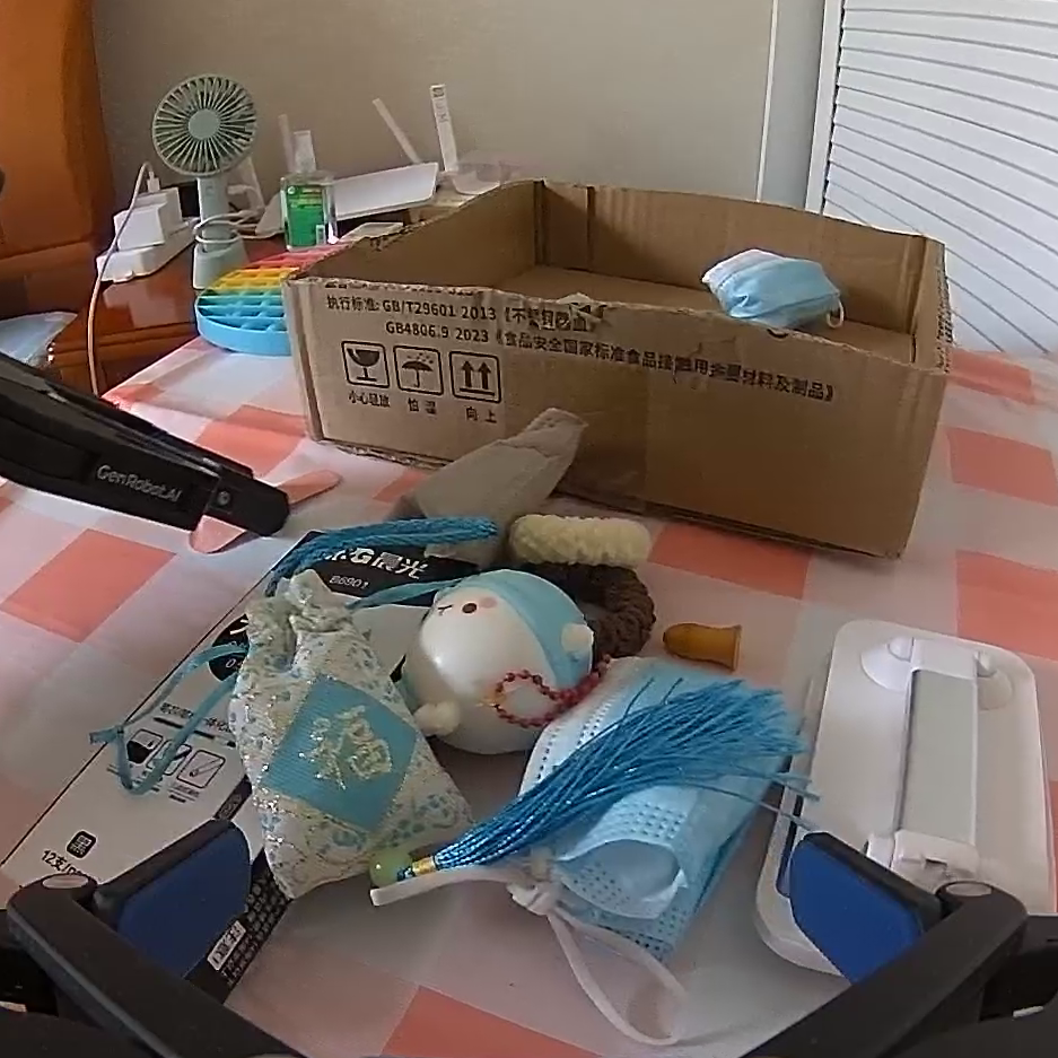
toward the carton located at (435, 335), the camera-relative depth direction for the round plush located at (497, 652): farther
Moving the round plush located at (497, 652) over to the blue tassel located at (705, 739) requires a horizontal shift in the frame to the right.
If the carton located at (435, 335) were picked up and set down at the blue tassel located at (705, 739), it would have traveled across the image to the right.
